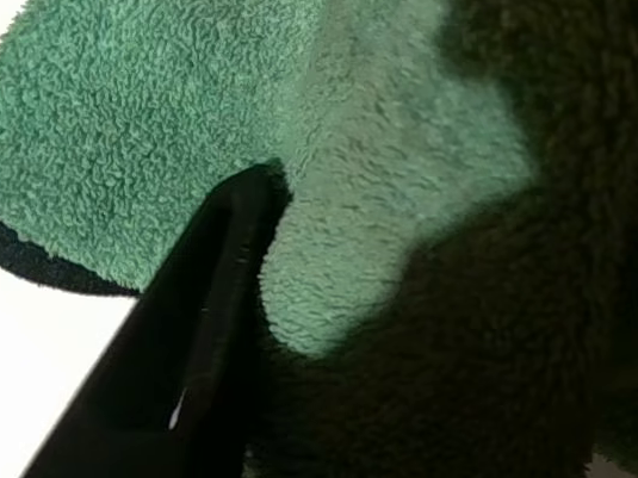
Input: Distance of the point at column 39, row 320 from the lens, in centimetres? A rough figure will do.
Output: 19 centimetres
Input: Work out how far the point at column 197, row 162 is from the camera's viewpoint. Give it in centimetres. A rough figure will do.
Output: 13 centimetres
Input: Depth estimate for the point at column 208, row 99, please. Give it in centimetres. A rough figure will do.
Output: 12 centimetres
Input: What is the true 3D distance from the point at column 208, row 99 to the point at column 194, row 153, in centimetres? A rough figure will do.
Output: 1 centimetre
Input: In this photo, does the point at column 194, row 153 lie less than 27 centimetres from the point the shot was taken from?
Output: yes
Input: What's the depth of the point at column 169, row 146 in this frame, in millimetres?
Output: 127 millimetres
